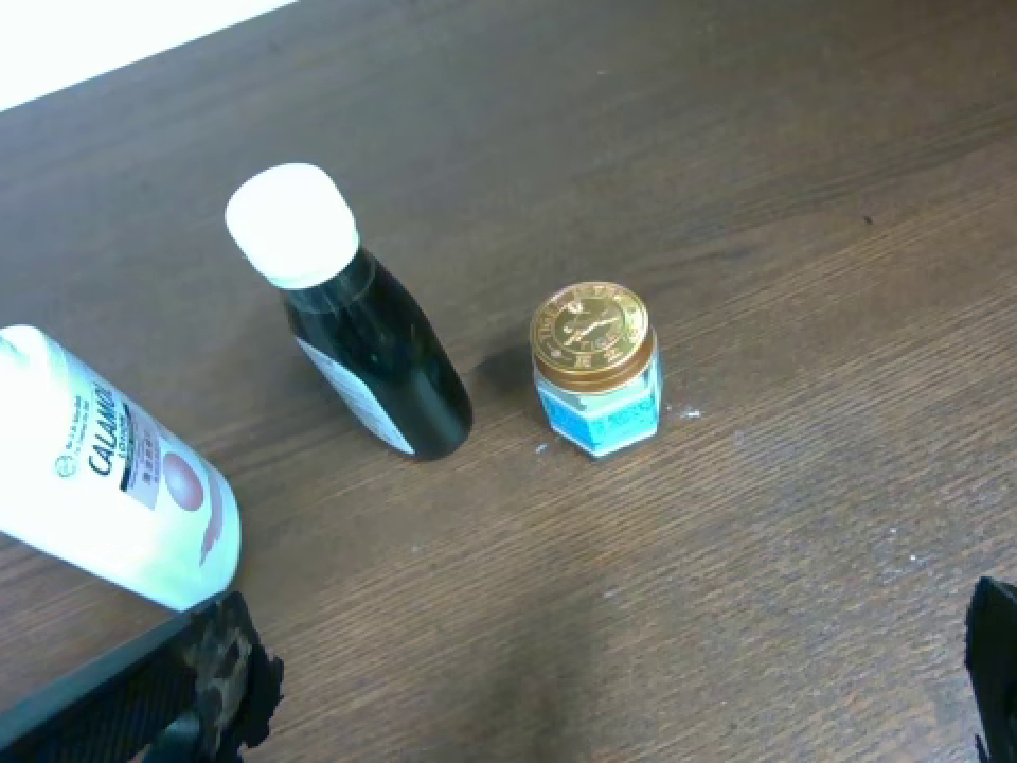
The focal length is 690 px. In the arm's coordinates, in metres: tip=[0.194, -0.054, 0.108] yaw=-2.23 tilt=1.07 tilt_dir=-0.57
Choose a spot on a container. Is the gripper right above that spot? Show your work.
Container: pixel (596, 348)
Going straight down, the gripper lands at: (653, 758)
Offset right in the image ~ -0.008 m
Offset up in the image ~ 0.106 m
Image right, in the arm's axes = (cos(yaw), sin(yaw)) = (cos(-2.23), sin(-2.23)) = (-0.612, -0.790)
Image up, in the arm's axes = (-sin(yaw), cos(yaw)) = (0.790, -0.612)
Move = offset right * image right + offset up * image up = -0.008 * (-0.612, -0.790) + 0.106 * (0.790, -0.612) = (0.089, -0.059) m
New position = tip + move = (0.194, -0.054) + (0.089, -0.059) = (0.283, -0.113) m
Length of the move = sqrt(0.089**2 + (-0.059)**2) = 0.107 m
Lined up (within 0.02 m)? 0.107 >= 0.02, so no
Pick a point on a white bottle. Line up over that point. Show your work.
White bottle: pixel (49, 458)
Going straight down, the gripper lands at: (653, 758)
Offset right in the image ~ -0.141 m
Offset up in the image ~ 0.056 m
Image right, in the arm's axes = (cos(yaw), sin(yaw)) = (cos(-2.23), sin(-2.23)) = (-0.612, -0.790)
Image up, in the arm's axes = (-sin(yaw), cos(yaw)) = (0.790, -0.612)
Move = offset right * image right + offset up * image up = -0.141 * (-0.612, -0.790) + 0.056 * (0.790, -0.612) = (0.131, 0.077) m
New position = tip + move = (0.194, -0.054) + (0.131, 0.077) = (0.325, 0.023) m
Length of the move = sqrt(0.131**2 + 0.077**2) = 0.152 m
Lined up to begin with (within 0.02 m)? 0.152 >= 0.02, so no
